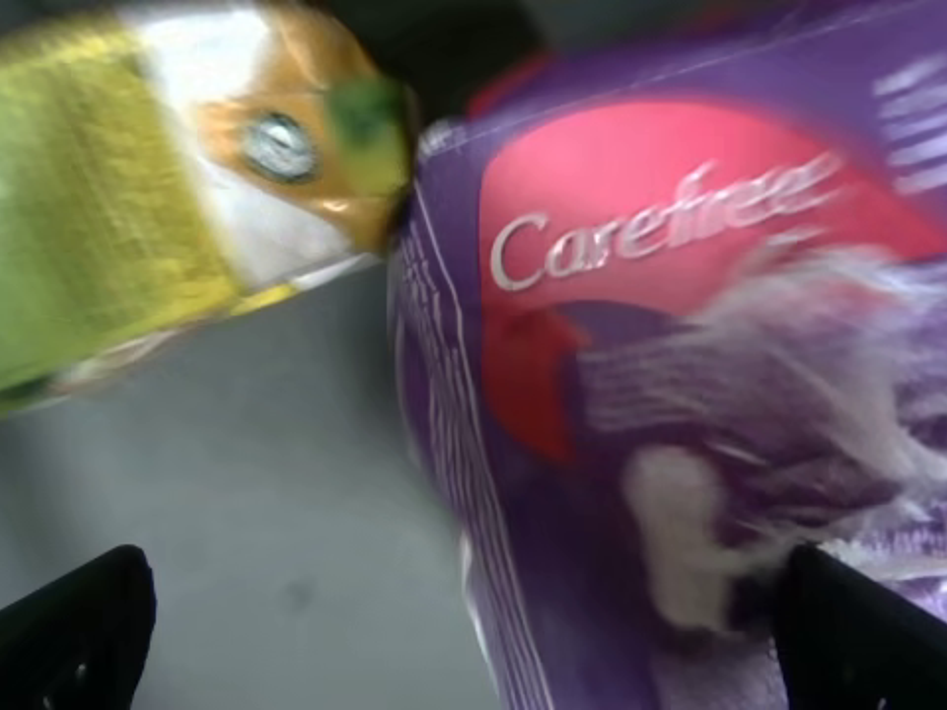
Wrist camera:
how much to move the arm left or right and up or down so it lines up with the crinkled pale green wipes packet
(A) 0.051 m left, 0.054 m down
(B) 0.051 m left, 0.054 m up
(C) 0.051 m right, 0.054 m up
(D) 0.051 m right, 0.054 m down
B
